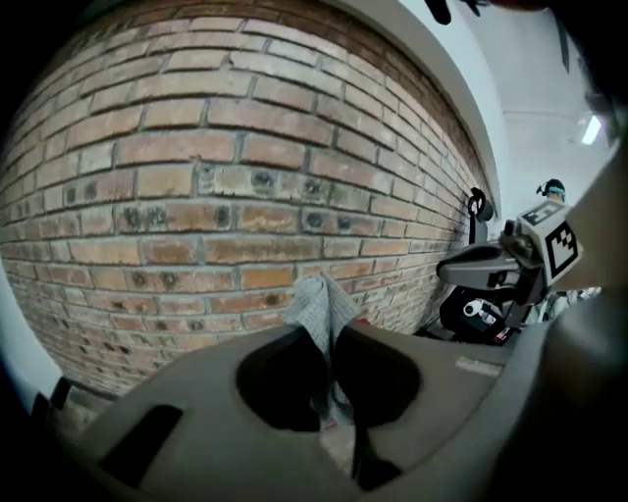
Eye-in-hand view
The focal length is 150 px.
(1) Compute the depth of the surface at column 190, row 311 in camera coordinates. In mm, please. Leave out the unit.
Solution: 248
(2) From this vantage point, how far off is the surface at column 306, row 140, in mm? Leave out the unit.
Solution: 245
(3) Tell me the distance between the surface at column 222, row 191 and the surface at column 365, row 219. In mm, please. Leave out the unit.
Solution: 320
